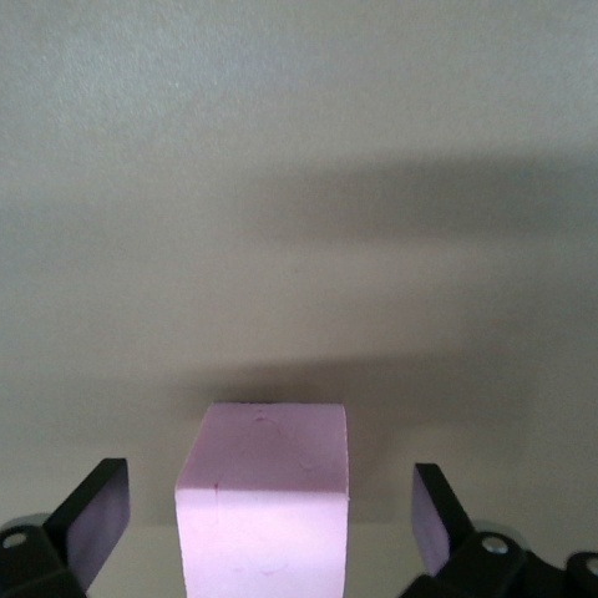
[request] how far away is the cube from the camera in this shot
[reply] 17.5 centimetres
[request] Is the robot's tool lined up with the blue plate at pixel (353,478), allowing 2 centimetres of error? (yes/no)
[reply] Not found
